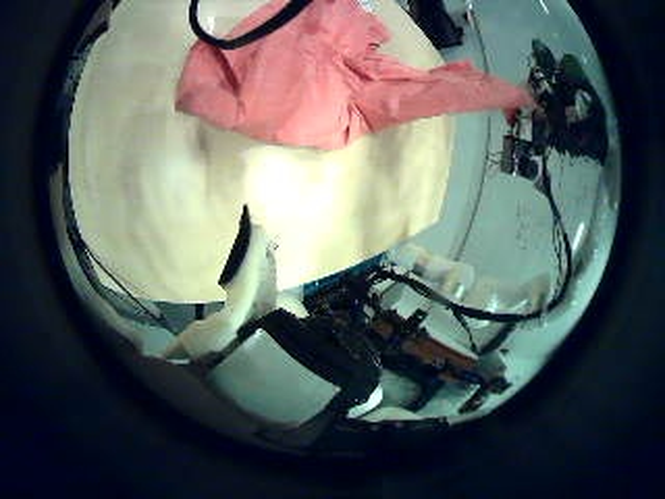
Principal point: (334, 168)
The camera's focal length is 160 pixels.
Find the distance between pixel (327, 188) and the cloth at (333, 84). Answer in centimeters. Roughly 17.2 cm.
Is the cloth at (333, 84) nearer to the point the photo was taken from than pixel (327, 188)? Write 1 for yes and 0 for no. 1
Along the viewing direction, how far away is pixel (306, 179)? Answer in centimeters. Roughly 24.8 cm.
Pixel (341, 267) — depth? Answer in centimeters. Roughly 34.1 cm.
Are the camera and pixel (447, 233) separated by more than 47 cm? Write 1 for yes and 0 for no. 1
